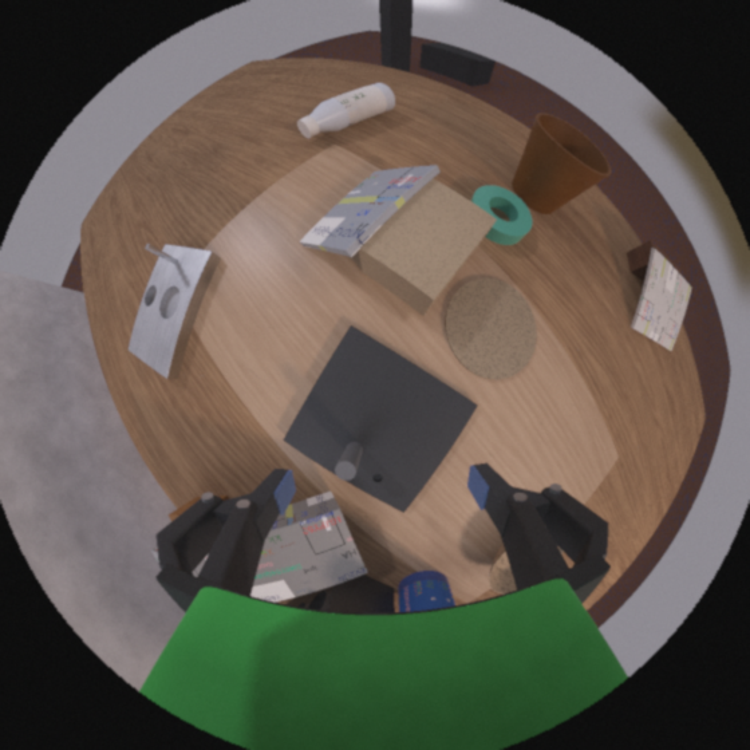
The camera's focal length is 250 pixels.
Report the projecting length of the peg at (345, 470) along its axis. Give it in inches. 1.8
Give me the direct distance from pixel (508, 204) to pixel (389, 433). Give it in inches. 9.9
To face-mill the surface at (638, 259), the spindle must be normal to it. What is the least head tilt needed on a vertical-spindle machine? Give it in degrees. 90
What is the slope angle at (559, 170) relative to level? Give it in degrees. 82
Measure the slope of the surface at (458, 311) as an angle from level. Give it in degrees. 0
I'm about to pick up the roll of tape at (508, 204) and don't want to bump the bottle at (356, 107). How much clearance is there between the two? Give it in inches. 7.1
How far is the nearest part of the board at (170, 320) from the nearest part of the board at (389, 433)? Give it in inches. 5.7
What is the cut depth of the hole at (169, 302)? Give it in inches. 0.4
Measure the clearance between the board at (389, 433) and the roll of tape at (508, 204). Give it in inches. 5.7
